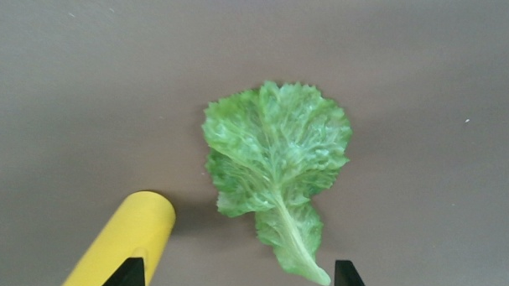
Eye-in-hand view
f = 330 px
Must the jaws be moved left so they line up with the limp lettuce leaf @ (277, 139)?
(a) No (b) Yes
a
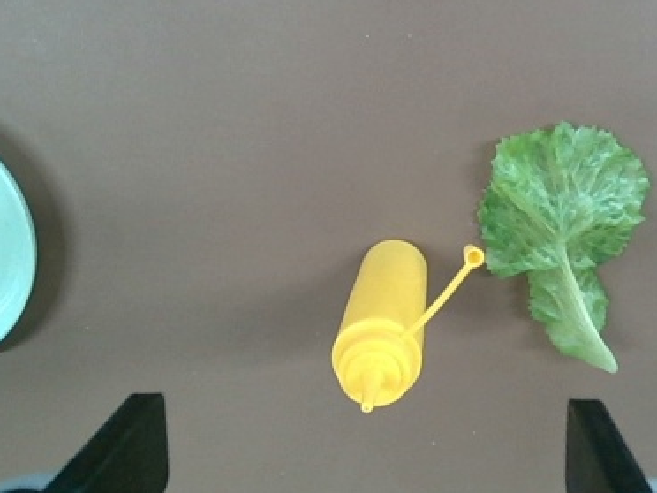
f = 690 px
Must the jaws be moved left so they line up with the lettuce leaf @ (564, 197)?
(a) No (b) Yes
a
